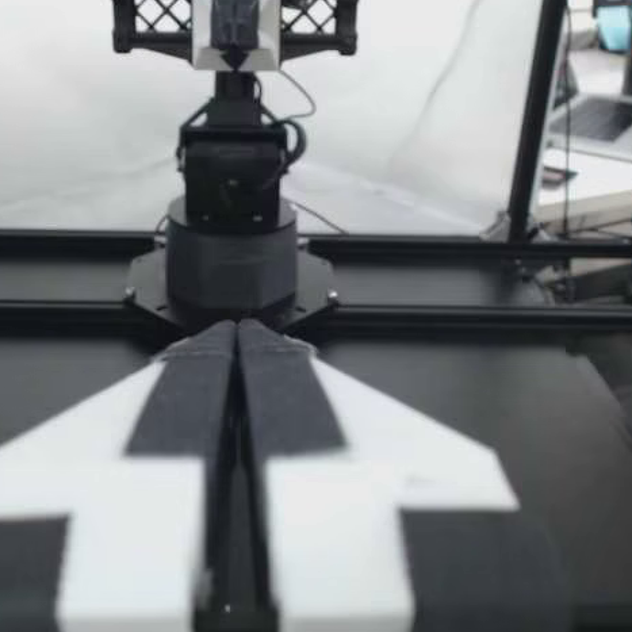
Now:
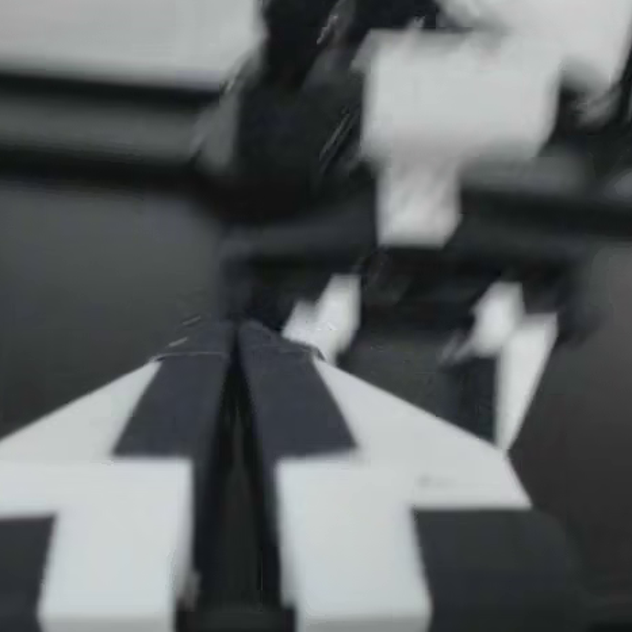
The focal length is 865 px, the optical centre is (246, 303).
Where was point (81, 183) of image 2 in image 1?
[23, 336]
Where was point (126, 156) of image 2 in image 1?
[64, 308]
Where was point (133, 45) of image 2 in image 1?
[68, 210]
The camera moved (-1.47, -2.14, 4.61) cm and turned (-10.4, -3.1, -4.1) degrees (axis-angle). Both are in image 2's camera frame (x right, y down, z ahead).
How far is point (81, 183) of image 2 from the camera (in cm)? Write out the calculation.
Same point in image 1: (23, 336)
Lens distortion: small
Corrected for the turn = (23, 336) rotated by (10.4, 3.1, 4.1) degrees = (74, 164)
Shift in y = 164 - 183 = -19 px
Pixels from centre = 164 - 303 = -139 px
Depth = (focal length · move down - pixels from centre · move ahead) / shift = (865 · (-2.14) - (-139) · 4.61) / (-19) = (-1851.1 - (-640.79)) / (-19) = -1210.31 / (-19) = 63.7 cm
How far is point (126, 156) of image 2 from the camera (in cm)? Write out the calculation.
Same point in image 1: (64, 308)
Lens distortion: small
Corrected for the turn = (64, 308) rotated by (10.4, 3.1, 4.1) degrees = (116, 139)
Shift in y = 139 - 156 = -17 px
Pixels from centre = 139 - 303 = -164 px
Depth = (focal length · move down - pixels from centre · move ahead) / shift = (865 · (-2.14) - (-164) · 4.61) / (-17) = (-1851.1 - (-756.04)) / (-17) = -1095.06 / (-17) = 64.4 cm
